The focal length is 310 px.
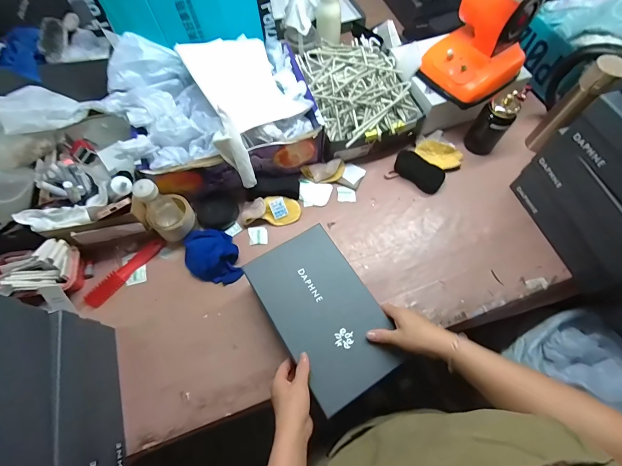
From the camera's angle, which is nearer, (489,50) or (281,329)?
(281,329)

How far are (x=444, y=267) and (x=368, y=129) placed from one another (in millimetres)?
364

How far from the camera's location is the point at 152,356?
2.034ft

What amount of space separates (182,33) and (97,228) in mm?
462

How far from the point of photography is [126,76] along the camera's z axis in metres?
0.68

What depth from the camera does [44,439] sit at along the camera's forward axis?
0.39 m

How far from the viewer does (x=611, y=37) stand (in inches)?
29.27

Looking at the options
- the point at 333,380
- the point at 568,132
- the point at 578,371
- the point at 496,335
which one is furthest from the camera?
the point at 496,335

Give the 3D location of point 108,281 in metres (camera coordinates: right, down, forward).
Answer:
(-0.438, 0.104, 0.674)

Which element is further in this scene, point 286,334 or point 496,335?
point 496,335

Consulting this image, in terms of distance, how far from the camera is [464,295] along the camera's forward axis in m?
0.67

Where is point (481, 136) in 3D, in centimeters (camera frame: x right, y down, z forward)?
(43.7, -24.6, 79.9)

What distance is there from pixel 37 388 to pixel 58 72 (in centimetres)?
67.4

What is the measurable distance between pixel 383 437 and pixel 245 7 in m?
0.84

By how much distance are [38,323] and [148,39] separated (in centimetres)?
60.3

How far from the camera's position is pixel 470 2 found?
0.68 m

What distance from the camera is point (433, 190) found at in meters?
0.77

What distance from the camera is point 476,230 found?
73.8 cm

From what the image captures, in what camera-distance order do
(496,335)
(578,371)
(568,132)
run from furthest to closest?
(496,335), (578,371), (568,132)

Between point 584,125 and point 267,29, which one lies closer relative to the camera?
point 584,125

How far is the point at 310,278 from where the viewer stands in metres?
0.59

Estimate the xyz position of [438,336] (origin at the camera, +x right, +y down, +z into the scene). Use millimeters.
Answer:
(186, 152, 456)

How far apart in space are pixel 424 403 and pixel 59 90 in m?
1.44
